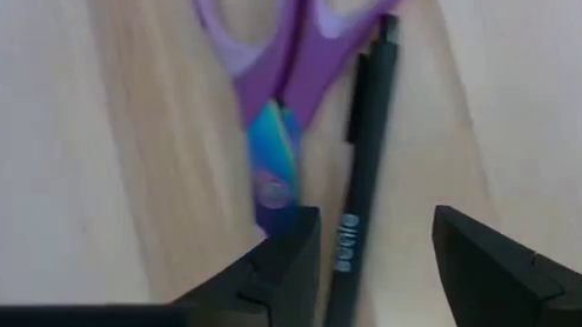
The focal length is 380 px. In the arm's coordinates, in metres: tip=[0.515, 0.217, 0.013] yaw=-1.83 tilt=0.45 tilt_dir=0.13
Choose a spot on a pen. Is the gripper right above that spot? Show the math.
Pen: at (353, 206)
Where the gripper would land: (388, 220)
Error right in the picture ≈ -0.010 m
Error up in the picture ≈ 0.004 m
Picture right, in the arm's axes = (cos(yaw), sin(yaw)) = (cos(-1.83), sin(-1.83)) = (-0.256, -0.967)
Picture up, in the arm's axes = (-sin(yaw), cos(yaw)) = (0.967, -0.256)
Move = error right × picture right + error up × picture up = -0.010 × (-0.256, -0.967) + 0.004 × (0.967, -0.256) = (0.006, 0.009) m
Target = tip + move = (0.515, 0.217) + (0.006, 0.009) = (0.521, 0.226) m
Length of the move = √(0.006² + 0.009²) = 0.011 m
Lined up (within 0.02 m)? 0.011 < 0.02, so yes
